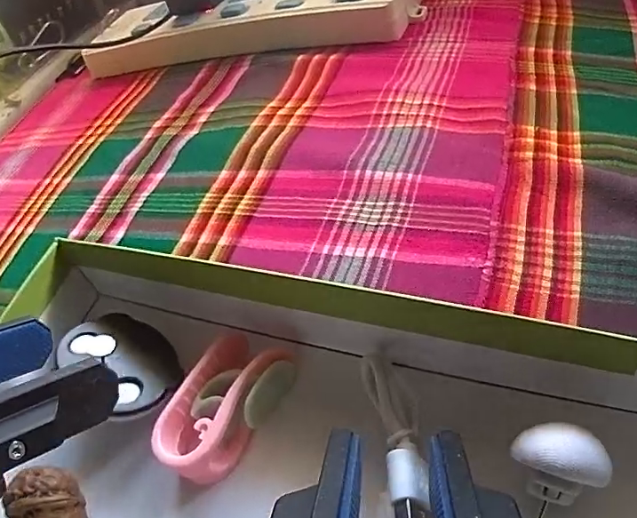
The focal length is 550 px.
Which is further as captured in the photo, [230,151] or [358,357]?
[230,151]

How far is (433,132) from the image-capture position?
235 millimetres

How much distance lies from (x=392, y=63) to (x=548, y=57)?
85mm

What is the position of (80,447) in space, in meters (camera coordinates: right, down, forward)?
(-0.086, 0.064, 0.173)

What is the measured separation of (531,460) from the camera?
0.11 m

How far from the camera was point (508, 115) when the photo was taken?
0.23 m

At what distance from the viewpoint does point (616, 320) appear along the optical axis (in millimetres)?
152

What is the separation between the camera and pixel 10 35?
0.45 metres

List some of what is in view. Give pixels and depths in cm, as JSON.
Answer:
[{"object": "pink clip", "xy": [216, 417], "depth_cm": 14.5}]

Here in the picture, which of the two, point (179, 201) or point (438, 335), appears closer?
point (438, 335)

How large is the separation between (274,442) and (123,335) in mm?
67

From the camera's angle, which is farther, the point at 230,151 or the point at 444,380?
the point at 230,151

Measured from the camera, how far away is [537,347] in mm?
125

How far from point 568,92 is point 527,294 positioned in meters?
0.13

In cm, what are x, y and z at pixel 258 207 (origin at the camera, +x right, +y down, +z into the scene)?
(-2.5, -2.2, 22.9)

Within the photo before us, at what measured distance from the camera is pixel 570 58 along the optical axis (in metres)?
0.26

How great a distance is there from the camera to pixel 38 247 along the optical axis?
0.26 metres

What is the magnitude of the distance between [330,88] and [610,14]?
18.4 cm
